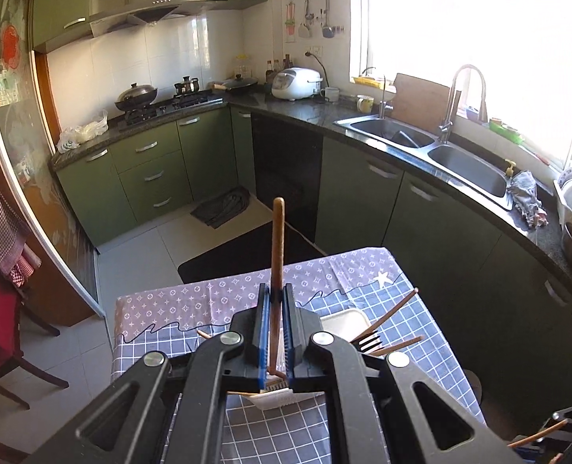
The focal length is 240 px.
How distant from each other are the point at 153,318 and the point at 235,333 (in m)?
0.409

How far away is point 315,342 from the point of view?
0.254 ft

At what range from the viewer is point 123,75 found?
1.258 metres

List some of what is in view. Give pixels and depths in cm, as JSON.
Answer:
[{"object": "fork", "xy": [369, 343], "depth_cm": 22.5}, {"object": "brown chopstick", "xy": [277, 246], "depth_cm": 11.4}, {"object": "white holder", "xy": [346, 321], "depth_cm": 24.6}]

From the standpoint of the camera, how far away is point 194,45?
4.825ft

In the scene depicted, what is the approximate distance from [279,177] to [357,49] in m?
0.997

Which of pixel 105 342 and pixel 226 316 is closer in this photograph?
pixel 226 316

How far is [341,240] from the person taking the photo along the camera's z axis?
1217 mm

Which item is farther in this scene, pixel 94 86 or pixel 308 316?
pixel 94 86

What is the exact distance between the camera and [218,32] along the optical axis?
151.0cm

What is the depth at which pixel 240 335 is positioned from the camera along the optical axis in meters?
0.080

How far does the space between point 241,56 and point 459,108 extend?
177.4 centimetres

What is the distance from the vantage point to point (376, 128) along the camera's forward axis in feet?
3.546

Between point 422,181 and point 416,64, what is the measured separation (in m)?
0.870

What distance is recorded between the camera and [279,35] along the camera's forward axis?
144.7cm

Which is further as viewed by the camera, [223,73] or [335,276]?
[223,73]

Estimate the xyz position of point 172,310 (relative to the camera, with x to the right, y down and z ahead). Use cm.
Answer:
(-21.4, 15.0, 41.0)

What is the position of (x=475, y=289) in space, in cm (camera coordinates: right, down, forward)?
(67.5, 20.1, 65.2)
